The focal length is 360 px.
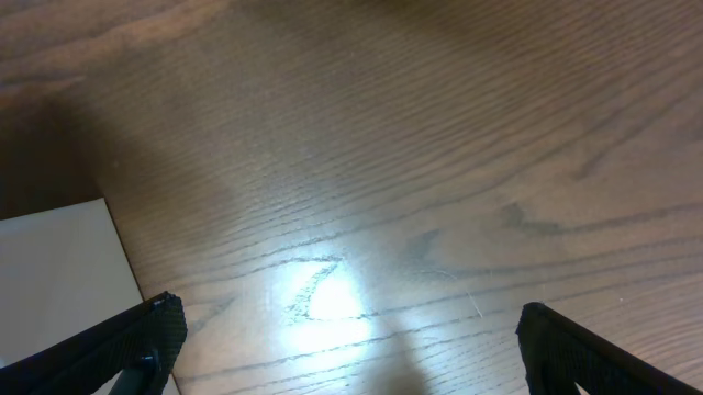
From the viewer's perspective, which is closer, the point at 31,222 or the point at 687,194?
the point at 31,222

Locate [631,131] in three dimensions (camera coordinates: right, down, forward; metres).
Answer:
(0.186, -0.043, 0.232)

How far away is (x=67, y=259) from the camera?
0.751ft

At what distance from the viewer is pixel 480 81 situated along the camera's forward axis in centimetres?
22.8

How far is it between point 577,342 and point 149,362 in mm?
94

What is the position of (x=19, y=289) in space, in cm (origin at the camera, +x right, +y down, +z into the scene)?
(-18.4, 5.2, 19.8)

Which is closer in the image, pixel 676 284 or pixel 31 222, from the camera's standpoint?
pixel 31 222

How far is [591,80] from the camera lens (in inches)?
8.88

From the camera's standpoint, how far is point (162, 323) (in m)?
0.09

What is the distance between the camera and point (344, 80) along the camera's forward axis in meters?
0.23

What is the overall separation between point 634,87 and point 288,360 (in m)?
0.31

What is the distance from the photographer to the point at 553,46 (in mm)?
222

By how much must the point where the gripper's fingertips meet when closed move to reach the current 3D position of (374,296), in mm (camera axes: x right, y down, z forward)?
(19, 41, 172)

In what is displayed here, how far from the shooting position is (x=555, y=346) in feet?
0.26

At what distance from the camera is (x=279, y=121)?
238 mm

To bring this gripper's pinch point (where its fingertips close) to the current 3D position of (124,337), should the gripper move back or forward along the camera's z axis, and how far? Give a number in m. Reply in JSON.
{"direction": "back", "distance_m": 0.021}

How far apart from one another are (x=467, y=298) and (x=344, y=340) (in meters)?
0.10

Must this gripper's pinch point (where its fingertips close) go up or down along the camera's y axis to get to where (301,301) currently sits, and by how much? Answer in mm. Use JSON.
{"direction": "down", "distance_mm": 45}

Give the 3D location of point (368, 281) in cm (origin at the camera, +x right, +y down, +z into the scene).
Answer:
(1.5, 6.3, 26.4)

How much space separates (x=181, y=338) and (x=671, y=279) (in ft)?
1.06

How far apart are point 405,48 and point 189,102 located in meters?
0.15

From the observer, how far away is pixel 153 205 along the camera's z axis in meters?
0.26

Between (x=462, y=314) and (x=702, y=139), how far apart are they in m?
0.20

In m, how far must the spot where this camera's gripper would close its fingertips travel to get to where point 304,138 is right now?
0.17

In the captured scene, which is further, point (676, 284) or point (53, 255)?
point (676, 284)
